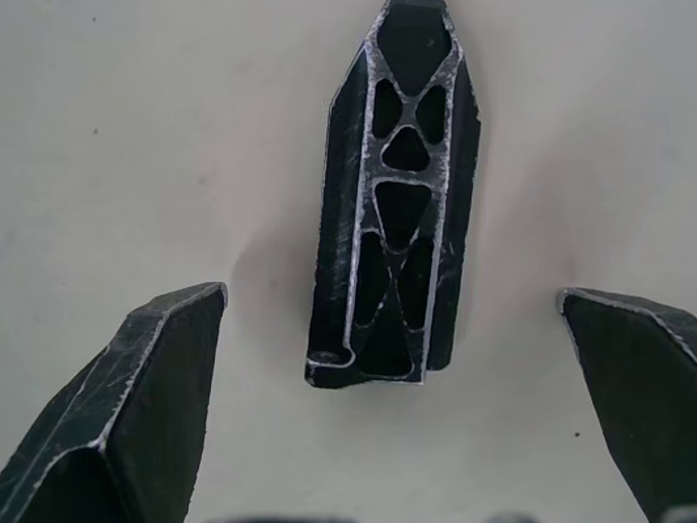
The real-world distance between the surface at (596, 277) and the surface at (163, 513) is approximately 9 centimeters.
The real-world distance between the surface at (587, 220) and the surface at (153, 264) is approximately 9 centimeters.
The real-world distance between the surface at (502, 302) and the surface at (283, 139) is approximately 6 centimeters.
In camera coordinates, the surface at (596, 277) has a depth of 10 centimeters.
